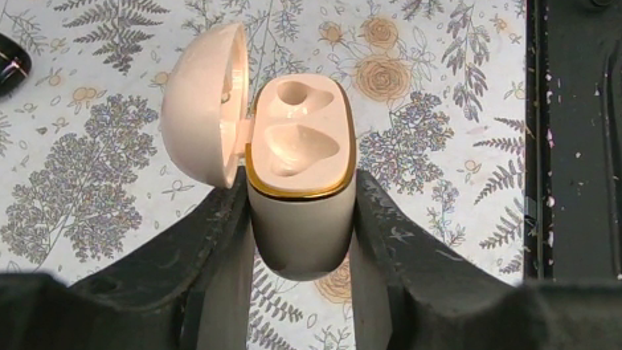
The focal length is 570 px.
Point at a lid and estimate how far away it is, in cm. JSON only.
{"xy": [203, 123], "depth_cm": 11.5}
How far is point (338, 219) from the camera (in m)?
0.115
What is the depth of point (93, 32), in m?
0.442
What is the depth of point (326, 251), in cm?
11.8
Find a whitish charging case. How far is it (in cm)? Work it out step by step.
Location: (293, 143)
Edges: (188, 48), (351, 228)
Size in the image = sqrt((351 - 188)^2 + (228 - 48)^2) = 243 px
Actual size ≈ 5.3 cm
Distance = focal length * actual size / size in the image = 570 * 5.3 / 243 = 12.4 cm
